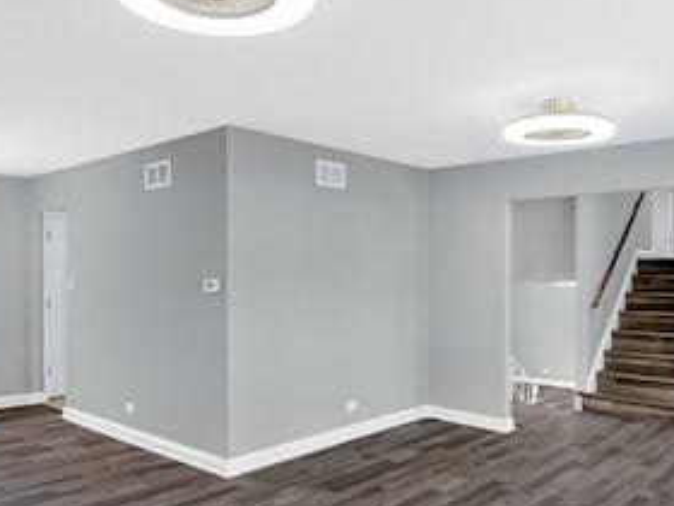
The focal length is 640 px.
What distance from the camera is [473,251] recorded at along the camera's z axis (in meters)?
6.12

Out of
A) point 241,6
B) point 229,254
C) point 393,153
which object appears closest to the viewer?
point 241,6

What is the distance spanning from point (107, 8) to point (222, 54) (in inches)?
25.8

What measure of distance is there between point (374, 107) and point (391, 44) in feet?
3.63

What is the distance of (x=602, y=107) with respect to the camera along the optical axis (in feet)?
13.1

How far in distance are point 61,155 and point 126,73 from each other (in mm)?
2635

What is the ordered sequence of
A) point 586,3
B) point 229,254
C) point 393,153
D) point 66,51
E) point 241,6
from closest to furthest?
point 241,6 < point 586,3 < point 66,51 < point 229,254 < point 393,153

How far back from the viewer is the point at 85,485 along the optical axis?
14.0ft

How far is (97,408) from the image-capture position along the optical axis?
576cm

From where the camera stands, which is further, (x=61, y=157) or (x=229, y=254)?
(x=61, y=157)

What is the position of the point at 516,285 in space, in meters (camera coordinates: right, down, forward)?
(2.39, 0.44, 8.72)

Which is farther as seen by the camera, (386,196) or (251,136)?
(386,196)

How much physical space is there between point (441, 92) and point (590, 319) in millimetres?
4649

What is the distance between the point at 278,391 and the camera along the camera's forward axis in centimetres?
487

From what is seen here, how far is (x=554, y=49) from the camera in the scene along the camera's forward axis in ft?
9.84

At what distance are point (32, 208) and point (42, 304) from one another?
1.07 m

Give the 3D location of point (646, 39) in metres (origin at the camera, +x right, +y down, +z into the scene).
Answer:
(1.35, -0.93, 2.88)

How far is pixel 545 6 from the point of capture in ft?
8.27

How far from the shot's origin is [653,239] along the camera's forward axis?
30.9 feet

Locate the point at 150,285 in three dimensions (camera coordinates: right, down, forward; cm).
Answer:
(-153, 27, 518)

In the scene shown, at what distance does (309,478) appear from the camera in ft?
14.7

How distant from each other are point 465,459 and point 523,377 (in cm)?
318

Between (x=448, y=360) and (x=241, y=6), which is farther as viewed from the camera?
(x=448, y=360)
